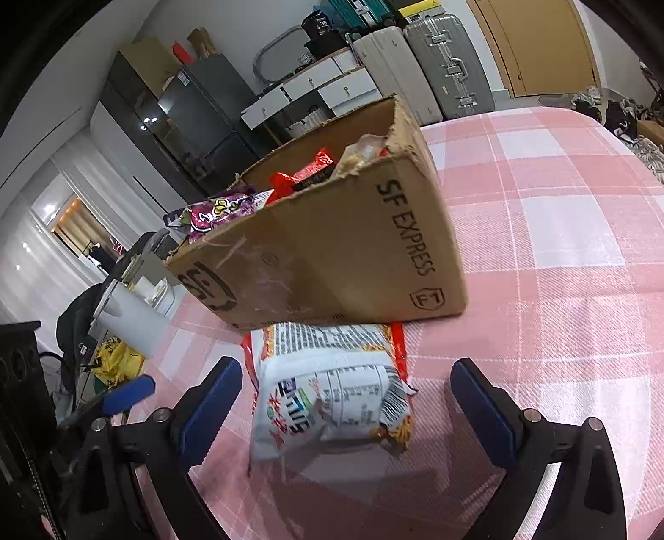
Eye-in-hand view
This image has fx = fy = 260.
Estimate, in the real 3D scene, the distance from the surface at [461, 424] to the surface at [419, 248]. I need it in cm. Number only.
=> 9.7
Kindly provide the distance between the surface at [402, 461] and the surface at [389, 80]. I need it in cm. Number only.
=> 195.7
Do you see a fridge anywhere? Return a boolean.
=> True
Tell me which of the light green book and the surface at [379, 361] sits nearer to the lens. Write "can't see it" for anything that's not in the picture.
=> can't see it
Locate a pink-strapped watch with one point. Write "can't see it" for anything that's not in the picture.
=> can't see it
